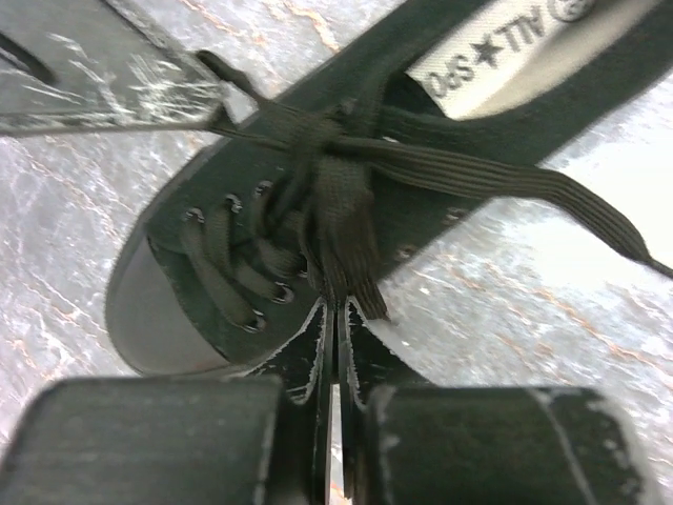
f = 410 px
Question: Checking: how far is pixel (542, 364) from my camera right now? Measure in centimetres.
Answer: Pixel (542, 364) sits about 16.7 centimetres away.

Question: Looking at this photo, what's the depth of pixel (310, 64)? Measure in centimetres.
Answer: Its depth is about 17.6 centimetres.

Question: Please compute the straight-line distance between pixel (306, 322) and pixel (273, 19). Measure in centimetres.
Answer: Around 13.6 centimetres.

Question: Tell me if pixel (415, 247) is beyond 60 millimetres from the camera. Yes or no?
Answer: Yes

